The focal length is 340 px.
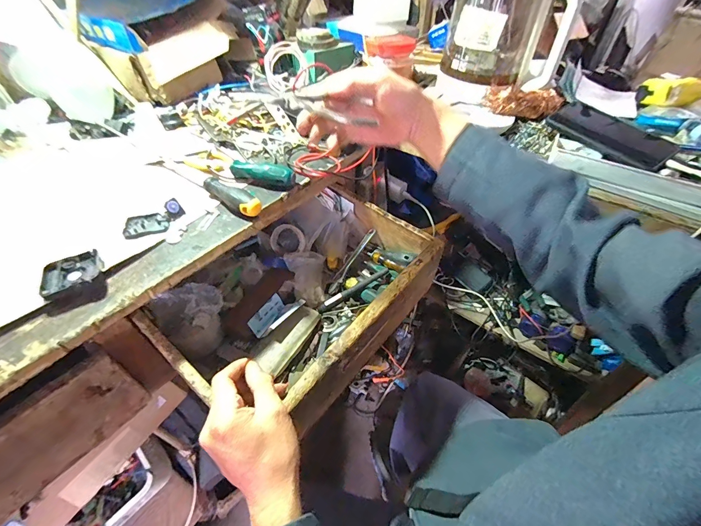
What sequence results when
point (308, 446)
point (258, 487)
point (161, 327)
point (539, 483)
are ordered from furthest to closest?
1. point (308, 446)
2. point (161, 327)
3. point (258, 487)
4. point (539, 483)

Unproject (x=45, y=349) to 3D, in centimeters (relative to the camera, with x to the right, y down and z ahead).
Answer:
(-29.0, 8.2, 32.7)

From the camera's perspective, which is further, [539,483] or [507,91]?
[507,91]

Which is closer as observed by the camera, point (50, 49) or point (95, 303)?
point (95, 303)

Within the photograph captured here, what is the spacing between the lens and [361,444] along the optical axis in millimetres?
1054

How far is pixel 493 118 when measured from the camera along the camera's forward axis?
57.6cm

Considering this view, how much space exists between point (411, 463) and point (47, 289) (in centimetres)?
74.3

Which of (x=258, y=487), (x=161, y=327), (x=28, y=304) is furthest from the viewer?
(x=161, y=327)

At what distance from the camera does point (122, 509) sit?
0.684 metres

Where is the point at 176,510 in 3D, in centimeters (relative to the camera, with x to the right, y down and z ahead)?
(-39.2, 55.7, 77.4)

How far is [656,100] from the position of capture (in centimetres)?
55.2

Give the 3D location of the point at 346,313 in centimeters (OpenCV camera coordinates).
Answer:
(-0.6, 8.4, 57.4)

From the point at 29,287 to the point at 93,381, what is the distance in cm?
12.6

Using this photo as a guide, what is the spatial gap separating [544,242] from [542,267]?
2.9cm

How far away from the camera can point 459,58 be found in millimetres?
567

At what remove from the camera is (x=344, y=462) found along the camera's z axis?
1.012 meters

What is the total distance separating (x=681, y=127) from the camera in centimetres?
52.1

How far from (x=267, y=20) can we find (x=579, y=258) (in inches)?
26.55

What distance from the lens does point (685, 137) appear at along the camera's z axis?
50.3cm

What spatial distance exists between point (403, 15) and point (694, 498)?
875 millimetres

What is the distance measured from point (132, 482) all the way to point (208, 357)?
1.450 ft

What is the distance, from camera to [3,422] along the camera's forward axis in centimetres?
34.5

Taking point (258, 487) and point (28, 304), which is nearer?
point (258, 487)
